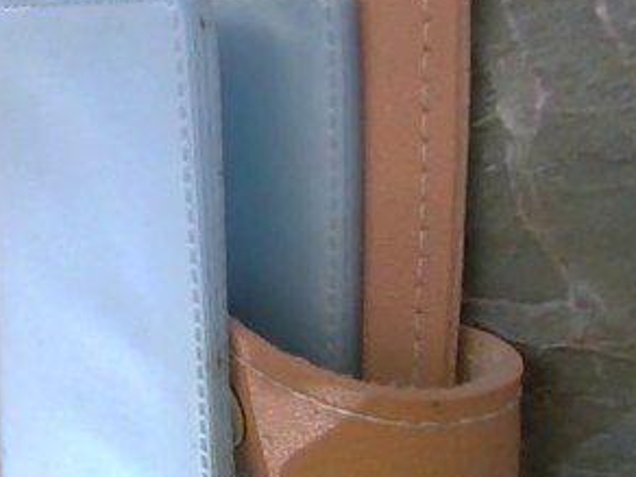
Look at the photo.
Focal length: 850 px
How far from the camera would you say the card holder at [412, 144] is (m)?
0.090

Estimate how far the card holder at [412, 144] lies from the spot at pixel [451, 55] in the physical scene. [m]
0.010

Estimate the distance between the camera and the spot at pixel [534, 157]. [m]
0.087

